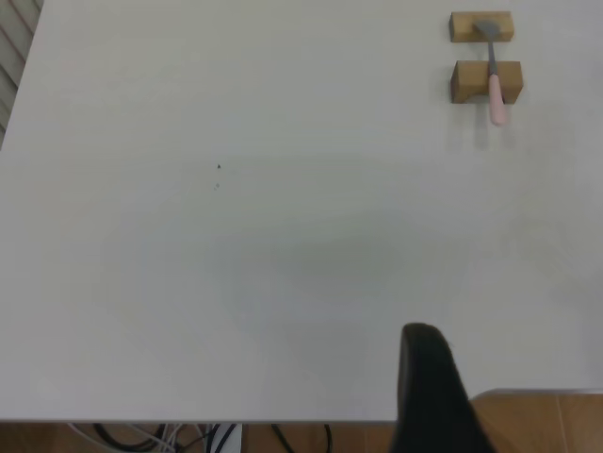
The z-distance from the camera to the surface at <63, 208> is 538 mm.
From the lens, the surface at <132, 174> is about 551 mm away.
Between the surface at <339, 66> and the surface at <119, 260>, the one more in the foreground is the surface at <119, 260>.
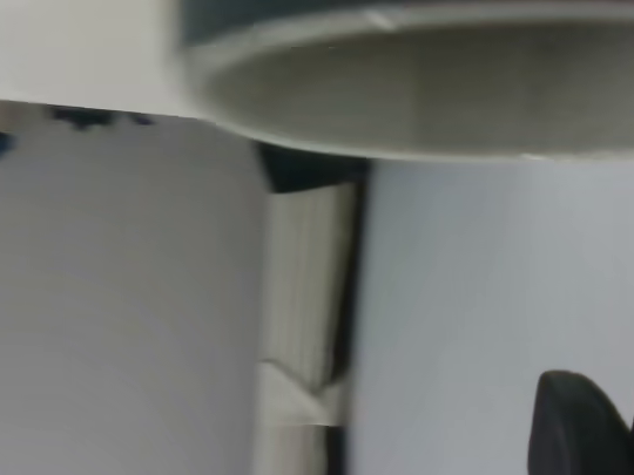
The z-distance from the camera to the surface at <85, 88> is 552 mm.
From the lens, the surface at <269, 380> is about 1272 mm away.
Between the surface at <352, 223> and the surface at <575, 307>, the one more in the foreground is the surface at <575, 307>.
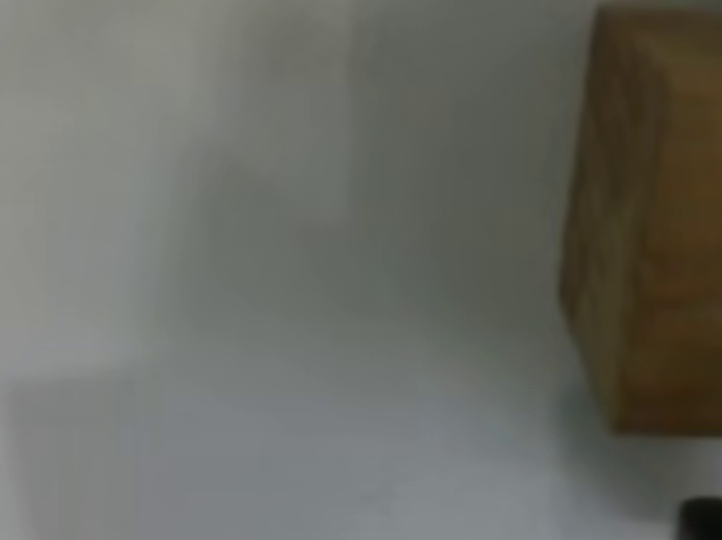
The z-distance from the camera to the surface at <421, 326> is 131 mm.
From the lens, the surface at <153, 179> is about 125 mm away.
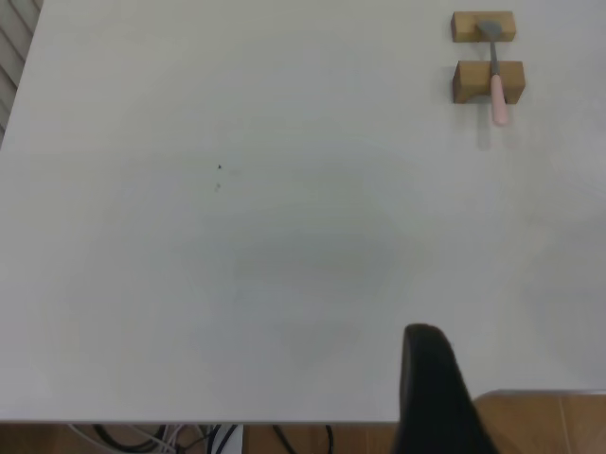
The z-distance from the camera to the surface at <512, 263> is 500 mm.
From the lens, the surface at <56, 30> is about 632 mm away.
